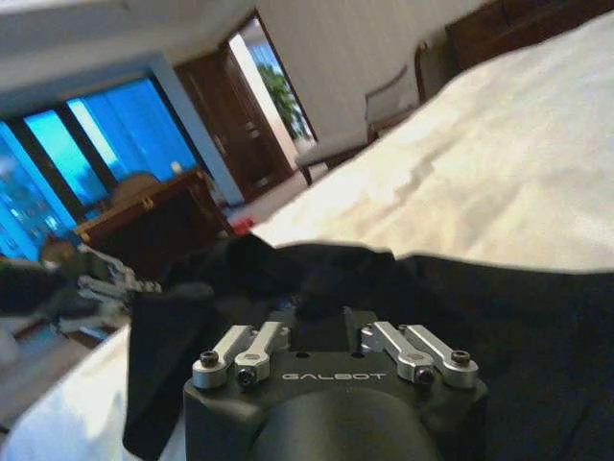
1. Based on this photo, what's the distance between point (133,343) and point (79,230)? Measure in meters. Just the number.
2.69
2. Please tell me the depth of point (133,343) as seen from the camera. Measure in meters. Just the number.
0.33
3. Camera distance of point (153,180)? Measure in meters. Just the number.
4.49
